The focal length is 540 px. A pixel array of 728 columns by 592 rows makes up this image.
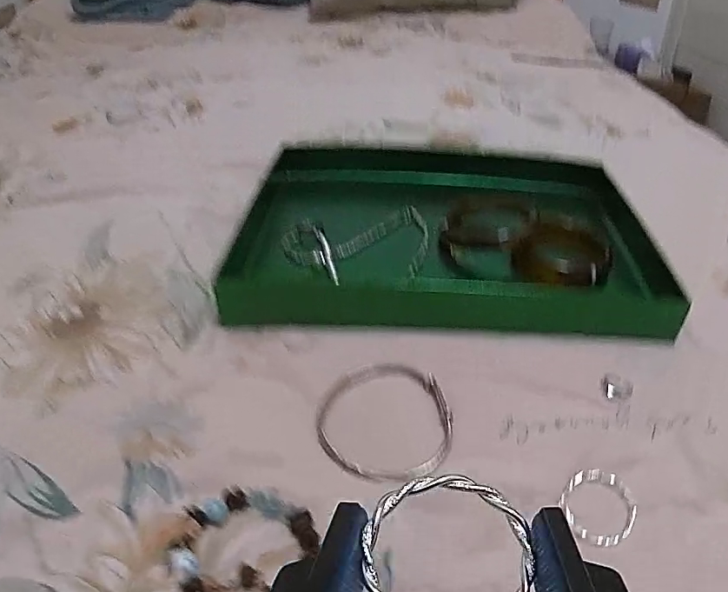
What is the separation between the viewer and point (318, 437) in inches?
10.10

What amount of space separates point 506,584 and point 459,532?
0.03 meters

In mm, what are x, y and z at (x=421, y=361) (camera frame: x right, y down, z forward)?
(32, 36, 297)

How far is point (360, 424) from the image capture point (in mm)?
264

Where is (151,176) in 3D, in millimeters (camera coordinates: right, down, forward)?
(-211, -122, 494)

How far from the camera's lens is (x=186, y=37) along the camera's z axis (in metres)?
1.14

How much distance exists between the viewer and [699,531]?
204 mm

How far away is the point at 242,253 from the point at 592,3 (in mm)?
1818

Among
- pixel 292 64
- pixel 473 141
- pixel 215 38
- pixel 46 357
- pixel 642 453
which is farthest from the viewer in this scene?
pixel 215 38

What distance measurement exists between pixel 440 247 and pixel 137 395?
232 mm

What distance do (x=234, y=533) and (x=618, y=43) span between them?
1.86 metres

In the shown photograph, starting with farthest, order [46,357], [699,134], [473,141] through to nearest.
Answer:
[699,134] → [473,141] → [46,357]

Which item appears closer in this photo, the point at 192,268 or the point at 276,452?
the point at 276,452

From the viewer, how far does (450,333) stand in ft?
1.04

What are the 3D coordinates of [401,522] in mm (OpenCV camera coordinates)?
(15, 98, 219)

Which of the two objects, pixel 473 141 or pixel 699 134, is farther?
pixel 699 134

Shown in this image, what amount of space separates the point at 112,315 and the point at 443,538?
0.25 m

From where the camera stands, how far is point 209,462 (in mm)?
243

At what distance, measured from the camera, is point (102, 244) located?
399 mm

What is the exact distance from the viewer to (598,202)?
1.490 feet

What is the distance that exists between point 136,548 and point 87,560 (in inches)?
1.02

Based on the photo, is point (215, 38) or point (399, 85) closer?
point (399, 85)

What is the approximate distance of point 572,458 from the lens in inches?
9.57
